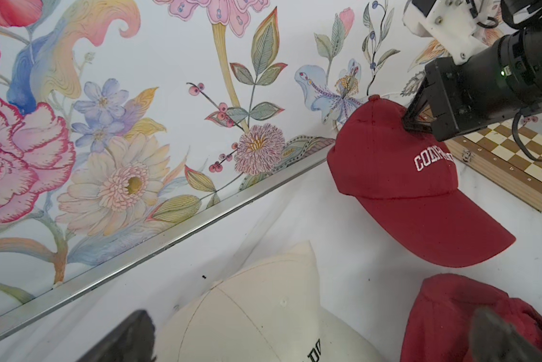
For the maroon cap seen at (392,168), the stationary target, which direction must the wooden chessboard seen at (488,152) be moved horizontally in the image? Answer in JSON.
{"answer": "left"}
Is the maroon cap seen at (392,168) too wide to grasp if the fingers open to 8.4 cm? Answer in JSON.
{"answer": true}
